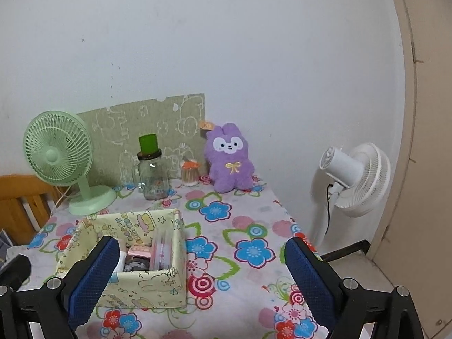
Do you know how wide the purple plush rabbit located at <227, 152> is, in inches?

about 4.7 inches

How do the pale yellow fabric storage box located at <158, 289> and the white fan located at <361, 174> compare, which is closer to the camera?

the pale yellow fabric storage box

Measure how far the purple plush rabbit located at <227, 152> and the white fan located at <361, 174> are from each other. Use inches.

about 19.4 inches

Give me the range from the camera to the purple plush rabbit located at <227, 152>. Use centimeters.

about 61.6 centimeters

